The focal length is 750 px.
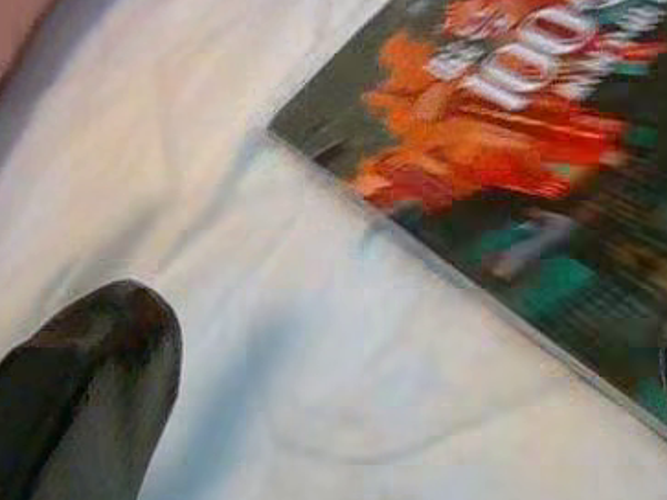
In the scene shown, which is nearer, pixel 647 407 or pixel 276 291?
pixel 647 407

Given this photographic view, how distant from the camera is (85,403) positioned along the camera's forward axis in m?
0.073

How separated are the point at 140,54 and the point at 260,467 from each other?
0.720 feet

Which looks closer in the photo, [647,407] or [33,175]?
[647,407]

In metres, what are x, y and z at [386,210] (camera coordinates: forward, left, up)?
(0.253, -0.018, 0.013)

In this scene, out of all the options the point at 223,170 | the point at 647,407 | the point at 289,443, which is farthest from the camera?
the point at 223,170

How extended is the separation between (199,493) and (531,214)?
135 millimetres

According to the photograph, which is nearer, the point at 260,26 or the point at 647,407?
the point at 647,407

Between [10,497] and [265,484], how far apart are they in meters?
0.174

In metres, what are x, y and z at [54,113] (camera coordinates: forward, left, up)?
(0.350, 0.127, 0.062)

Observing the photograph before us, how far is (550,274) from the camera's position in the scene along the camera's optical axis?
0.707 feet

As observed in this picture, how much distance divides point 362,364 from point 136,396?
14.5 cm

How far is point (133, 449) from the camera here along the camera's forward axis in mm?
88

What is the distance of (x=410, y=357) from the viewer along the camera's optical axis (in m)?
0.223

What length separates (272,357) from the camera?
24.3 centimetres

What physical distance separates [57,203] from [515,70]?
0.195 metres

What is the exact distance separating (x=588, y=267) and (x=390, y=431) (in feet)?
0.241

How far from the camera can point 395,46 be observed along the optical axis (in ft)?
0.963

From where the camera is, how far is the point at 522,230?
0.227 metres

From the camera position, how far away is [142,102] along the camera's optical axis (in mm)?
341

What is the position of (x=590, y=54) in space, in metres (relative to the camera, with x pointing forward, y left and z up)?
(0.252, -0.087, 0.066)

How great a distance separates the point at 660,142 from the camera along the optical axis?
0.728ft

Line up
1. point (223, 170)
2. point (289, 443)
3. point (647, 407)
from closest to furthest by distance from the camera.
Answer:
1. point (647, 407)
2. point (289, 443)
3. point (223, 170)
